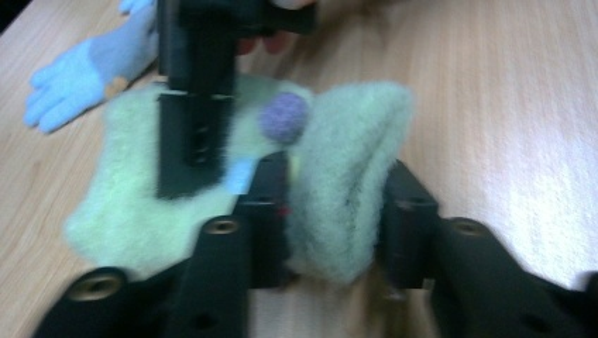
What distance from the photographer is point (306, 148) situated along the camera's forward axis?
0.302ft

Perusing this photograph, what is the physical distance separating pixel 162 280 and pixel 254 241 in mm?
21

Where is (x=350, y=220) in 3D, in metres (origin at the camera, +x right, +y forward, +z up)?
(0.014, 0.080, -0.014)

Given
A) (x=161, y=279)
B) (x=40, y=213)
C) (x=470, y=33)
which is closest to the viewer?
(x=161, y=279)

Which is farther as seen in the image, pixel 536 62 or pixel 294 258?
pixel 536 62

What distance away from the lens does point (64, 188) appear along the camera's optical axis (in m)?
0.181

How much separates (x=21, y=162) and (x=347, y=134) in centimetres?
24.4

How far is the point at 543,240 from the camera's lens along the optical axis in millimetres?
90

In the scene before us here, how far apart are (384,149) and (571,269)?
0.203 ft

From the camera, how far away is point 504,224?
0.095 meters

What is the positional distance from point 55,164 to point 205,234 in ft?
0.630

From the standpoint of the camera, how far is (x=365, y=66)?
0.146m

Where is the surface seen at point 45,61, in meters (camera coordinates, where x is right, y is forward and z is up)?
(-0.238, 0.287, 0.102)

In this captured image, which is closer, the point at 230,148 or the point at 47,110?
the point at 230,148

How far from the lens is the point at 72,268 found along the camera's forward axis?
14.7 cm

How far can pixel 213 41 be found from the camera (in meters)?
0.077

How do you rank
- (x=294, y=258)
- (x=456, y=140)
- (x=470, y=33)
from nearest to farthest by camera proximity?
(x=294, y=258)
(x=456, y=140)
(x=470, y=33)

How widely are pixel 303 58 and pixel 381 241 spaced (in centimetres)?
11.6

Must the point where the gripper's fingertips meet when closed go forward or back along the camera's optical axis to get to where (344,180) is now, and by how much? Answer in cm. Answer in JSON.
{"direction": "back", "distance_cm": 3.2}

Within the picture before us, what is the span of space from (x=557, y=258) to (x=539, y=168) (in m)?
0.029

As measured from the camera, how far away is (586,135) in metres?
0.099

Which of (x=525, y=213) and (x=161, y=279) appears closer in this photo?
(x=161, y=279)

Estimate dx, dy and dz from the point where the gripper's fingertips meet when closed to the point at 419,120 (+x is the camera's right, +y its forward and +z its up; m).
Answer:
(0.038, 0.010, 0.026)

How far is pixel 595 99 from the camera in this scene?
4.08 inches

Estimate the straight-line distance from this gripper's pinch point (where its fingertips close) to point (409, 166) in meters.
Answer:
0.032

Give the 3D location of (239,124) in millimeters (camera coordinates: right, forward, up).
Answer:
(-20, 104, 15)

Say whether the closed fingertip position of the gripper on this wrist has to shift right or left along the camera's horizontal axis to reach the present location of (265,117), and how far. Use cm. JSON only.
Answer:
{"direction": "left", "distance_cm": 2.1}
